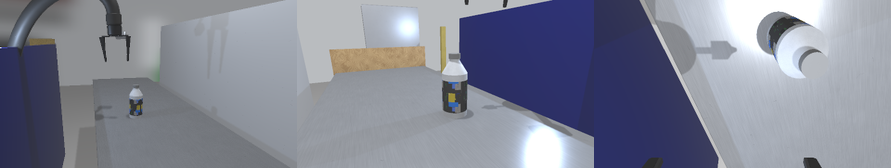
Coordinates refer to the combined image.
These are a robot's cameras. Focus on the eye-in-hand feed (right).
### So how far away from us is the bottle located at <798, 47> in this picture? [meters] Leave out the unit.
0.257

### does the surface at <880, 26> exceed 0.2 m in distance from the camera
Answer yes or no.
yes

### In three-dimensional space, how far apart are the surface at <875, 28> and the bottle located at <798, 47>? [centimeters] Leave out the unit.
21.8

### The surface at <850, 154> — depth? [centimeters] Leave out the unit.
49.3

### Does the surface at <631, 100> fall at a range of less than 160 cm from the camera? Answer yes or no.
yes

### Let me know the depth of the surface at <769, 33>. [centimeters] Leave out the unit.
35.8

